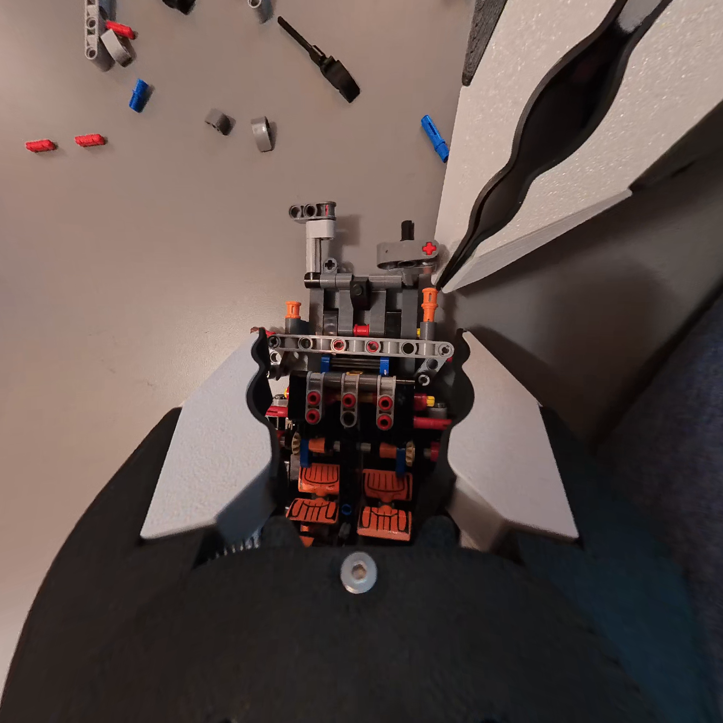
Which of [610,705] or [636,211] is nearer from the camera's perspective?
[610,705]

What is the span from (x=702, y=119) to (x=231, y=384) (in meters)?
0.14

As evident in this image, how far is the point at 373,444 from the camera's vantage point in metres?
0.14

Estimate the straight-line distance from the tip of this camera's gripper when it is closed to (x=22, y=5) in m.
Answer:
0.28

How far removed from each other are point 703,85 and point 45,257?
0.968 feet

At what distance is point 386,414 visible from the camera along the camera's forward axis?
0.427 ft

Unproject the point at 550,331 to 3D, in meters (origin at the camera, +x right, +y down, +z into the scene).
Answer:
(0.097, -0.015, 0.156)

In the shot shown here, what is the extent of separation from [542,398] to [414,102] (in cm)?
16.9

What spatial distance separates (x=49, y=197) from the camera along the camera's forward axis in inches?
7.18

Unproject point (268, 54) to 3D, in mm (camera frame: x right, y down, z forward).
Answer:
(-51, -169, 167)

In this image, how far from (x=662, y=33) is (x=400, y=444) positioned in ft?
0.47

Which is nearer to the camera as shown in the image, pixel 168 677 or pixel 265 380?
pixel 168 677

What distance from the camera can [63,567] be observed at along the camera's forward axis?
0.05m

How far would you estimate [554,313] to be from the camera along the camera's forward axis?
0.15 metres

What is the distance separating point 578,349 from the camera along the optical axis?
154 mm

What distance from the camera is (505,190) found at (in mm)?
155

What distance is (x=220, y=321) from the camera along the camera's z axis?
0.571 feet

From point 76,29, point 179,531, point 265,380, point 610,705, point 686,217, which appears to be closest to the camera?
point 610,705

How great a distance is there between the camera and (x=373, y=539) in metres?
0.14

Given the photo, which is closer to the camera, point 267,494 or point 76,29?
point 267,494

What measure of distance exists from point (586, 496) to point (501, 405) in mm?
30

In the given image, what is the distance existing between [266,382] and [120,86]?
0.691 feet

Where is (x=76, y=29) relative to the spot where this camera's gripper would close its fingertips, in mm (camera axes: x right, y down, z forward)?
(-167, -179, 26)

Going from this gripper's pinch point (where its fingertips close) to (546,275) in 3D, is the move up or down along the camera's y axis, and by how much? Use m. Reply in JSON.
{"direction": "up", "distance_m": 0.029}

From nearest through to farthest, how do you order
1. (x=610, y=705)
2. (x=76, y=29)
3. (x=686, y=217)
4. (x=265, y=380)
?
(x=610, y=705) < (x=265, y=380) < (x=686, y=217) < (x=76, y=29)

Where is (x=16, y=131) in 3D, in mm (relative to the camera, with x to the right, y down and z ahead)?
(-208, -139, 183)

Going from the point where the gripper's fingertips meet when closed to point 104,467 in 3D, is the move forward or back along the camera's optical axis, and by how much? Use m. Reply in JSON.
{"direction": "forward", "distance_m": 0.032}
